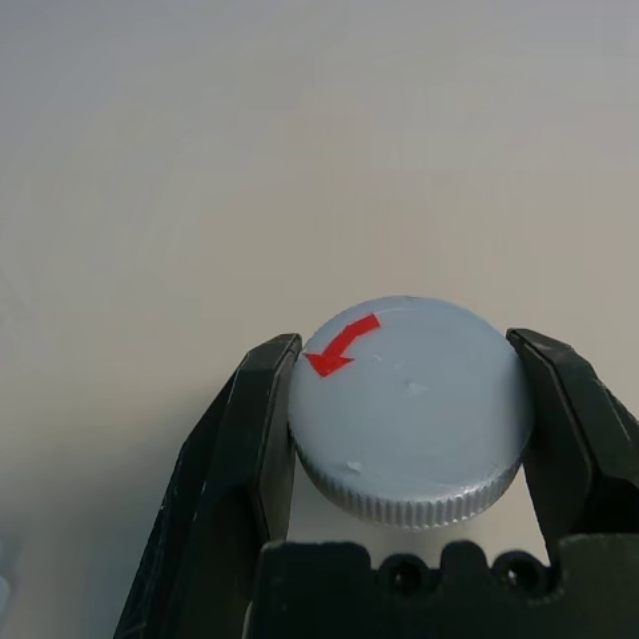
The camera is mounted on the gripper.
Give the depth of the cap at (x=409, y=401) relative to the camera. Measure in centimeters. About 10.5 centimeters
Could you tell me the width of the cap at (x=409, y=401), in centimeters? About 4.9 centimeters
